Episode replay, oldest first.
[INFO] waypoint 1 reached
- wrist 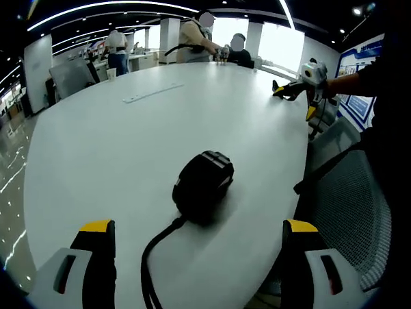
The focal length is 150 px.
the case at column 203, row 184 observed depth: 151 mm
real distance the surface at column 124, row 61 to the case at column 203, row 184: 2831 mm
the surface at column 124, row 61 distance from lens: 1901 mm
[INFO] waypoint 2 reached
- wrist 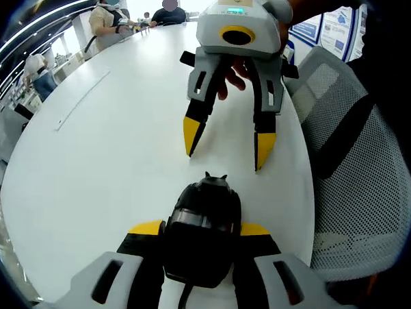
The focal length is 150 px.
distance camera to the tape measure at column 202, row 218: 74 mm
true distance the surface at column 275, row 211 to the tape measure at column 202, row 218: 123 mm
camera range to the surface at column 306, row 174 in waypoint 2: 178 mm
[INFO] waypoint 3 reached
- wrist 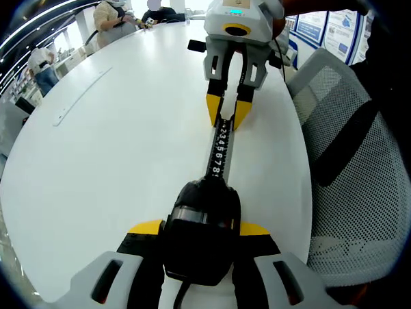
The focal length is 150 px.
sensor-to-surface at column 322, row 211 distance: 157 mm
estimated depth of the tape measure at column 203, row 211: 72 mm
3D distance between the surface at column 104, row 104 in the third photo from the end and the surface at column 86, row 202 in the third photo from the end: 449 mm
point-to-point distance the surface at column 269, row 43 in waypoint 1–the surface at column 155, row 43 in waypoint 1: 4450 mm
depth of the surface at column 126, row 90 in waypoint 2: 301 mm
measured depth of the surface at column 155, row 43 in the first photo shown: 4495 mm
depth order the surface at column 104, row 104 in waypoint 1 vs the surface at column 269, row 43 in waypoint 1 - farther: the surface at column 269, row 43 in waypoint 1
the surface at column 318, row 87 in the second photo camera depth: 224 mm
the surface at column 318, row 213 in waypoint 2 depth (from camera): 158 mm
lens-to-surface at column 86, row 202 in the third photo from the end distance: 176 mm
